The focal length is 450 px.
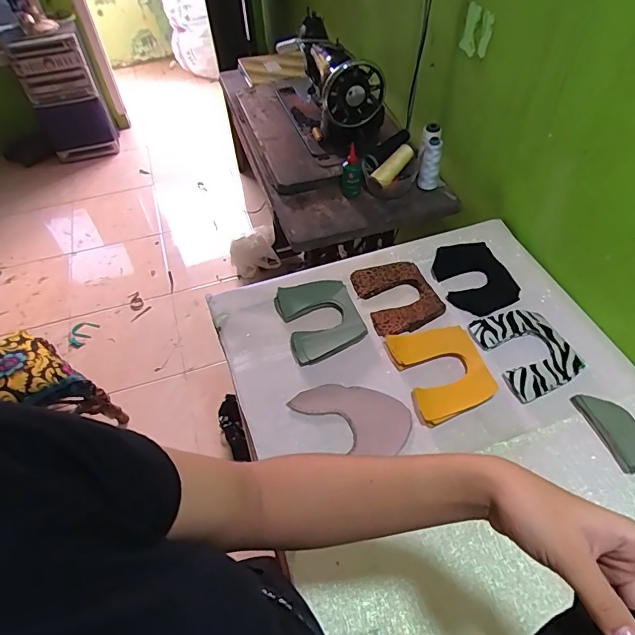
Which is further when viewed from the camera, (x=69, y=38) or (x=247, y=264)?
(x=69, y=38)

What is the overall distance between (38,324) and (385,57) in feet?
5.412

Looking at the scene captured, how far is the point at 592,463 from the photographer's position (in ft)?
2.034

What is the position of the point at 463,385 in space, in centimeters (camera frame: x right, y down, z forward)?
(22.2, 10.4, 69.4)

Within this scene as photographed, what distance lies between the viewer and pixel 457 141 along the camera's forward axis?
1005 mm

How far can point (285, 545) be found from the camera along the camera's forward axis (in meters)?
0.369

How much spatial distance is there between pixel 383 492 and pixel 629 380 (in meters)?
0.560

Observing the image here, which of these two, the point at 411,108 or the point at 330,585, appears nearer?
the point at 330,585

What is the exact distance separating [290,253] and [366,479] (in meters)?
1.607

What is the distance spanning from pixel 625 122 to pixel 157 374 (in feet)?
5.037

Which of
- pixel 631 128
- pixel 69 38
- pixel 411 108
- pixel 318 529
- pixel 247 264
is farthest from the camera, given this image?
pixel 69 38

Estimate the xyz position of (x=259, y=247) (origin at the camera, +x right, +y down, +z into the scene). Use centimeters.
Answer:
(-24.0, -29.0, 187.6)

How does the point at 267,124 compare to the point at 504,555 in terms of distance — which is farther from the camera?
the point at 267,124

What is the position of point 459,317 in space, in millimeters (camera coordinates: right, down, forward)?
(249, 0, 795)

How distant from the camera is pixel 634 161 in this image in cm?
63.0

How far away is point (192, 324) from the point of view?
1.824 m

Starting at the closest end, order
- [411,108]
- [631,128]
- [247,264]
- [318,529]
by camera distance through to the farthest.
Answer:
[318,529], [631,128], [411,108], [247,264]

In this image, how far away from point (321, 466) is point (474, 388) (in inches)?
15.83

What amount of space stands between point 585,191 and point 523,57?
10.70 inches

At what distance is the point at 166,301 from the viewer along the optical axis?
75.45 inches

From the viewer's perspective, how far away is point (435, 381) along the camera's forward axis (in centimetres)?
70.6

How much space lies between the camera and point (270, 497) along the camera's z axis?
1.174ft

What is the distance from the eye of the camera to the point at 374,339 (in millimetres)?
769
